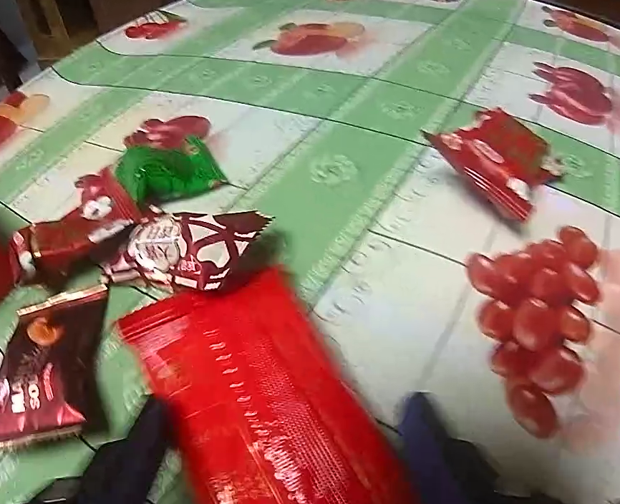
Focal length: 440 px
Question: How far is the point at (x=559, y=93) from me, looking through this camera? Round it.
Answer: 10 inches

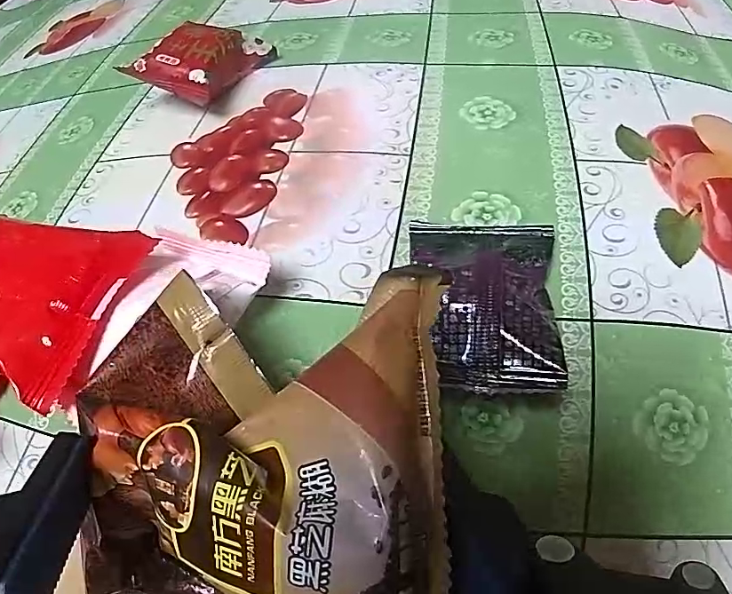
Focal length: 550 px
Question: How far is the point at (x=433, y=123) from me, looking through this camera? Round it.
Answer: 8 inches

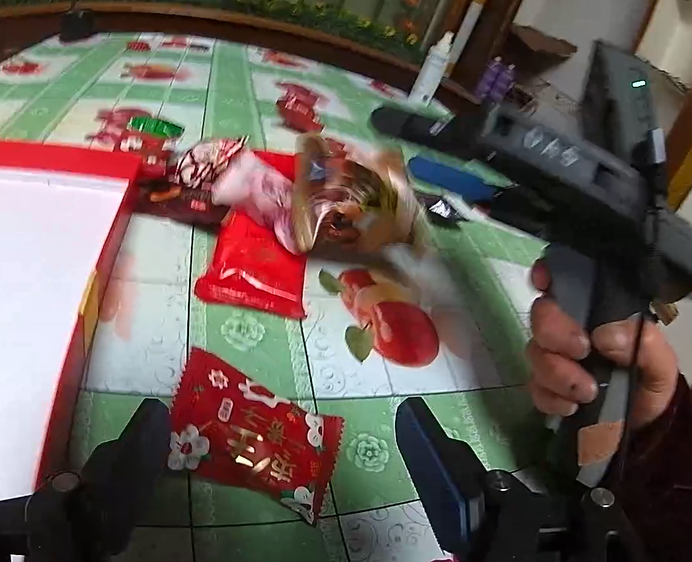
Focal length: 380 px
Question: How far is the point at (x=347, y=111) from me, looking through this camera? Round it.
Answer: 20 inches

